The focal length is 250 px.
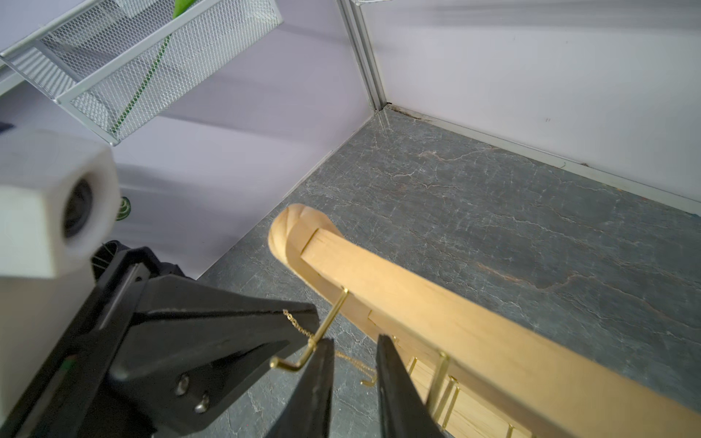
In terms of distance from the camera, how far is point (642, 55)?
0.831 ft

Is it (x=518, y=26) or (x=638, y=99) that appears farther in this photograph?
(x=518, y=26)

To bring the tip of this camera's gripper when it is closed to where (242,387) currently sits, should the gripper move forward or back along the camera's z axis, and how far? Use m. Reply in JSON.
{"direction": "forward", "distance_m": 0.033}

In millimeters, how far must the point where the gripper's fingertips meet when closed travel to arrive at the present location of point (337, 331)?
289

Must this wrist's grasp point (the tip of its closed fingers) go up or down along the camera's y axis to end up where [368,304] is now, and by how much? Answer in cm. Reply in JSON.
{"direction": "up", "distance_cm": 1.8}

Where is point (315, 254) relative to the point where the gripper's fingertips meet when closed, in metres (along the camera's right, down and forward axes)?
(-0.017, -0.033, 0.014)

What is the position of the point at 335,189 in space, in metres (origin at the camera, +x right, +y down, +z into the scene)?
(-0.035, -0.048, 0.532)

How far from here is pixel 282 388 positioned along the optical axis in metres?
0.346

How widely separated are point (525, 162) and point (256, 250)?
52.1 cm

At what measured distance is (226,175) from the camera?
0.529 metres

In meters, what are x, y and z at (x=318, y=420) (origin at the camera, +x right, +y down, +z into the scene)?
(-0.009, 0.050, 0.063)

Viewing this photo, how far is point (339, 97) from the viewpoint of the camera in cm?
60.9

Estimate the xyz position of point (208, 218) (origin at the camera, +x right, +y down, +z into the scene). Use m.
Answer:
(-0.319, 0.011, 0.544)

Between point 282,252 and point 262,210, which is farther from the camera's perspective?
point 262,210

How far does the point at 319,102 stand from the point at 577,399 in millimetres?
609

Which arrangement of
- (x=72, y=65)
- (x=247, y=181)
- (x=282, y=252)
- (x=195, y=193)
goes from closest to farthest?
1. (x=282, y=252)
2. (x=72, y=65)
3. (x=195, y=193)
4. (x=247, y=181)

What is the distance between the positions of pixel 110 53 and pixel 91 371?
0.434 m

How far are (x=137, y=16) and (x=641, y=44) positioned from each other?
0.608 meters

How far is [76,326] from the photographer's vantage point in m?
0.102

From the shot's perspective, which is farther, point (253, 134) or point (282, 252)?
point (253, 134)

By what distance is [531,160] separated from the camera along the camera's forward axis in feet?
1.291

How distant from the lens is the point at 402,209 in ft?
1.434

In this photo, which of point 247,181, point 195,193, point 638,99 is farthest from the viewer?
point 247,181

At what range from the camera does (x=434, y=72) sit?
0.475 meters

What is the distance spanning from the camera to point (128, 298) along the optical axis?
0.372 ft

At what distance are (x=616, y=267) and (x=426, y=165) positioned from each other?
288 millimetres

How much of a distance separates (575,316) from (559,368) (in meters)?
0.286
